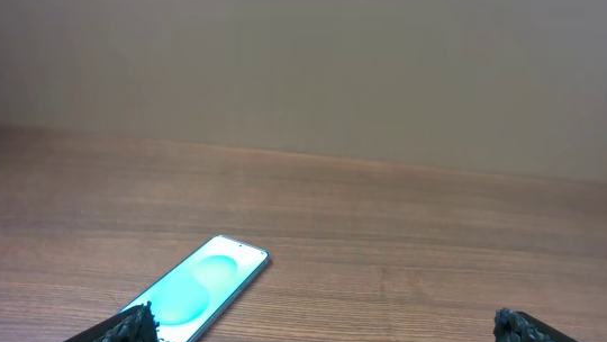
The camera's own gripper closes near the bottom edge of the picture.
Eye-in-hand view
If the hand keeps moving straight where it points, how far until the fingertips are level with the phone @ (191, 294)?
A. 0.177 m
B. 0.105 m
A
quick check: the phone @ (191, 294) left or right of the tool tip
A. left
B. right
A
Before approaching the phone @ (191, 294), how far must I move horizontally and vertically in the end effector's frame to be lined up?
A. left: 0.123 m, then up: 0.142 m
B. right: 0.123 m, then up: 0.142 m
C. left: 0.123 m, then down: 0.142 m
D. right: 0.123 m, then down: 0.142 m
C
